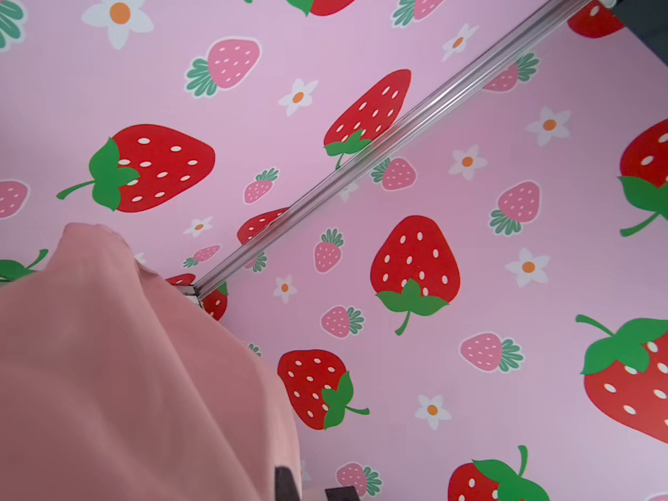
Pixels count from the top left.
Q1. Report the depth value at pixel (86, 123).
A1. about 0.38 m

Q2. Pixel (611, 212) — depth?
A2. about 0.69 m

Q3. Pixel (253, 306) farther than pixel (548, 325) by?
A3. about 0.19 m

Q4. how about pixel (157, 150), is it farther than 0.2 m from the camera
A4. yes

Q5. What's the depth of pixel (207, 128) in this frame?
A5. about 0.49 m

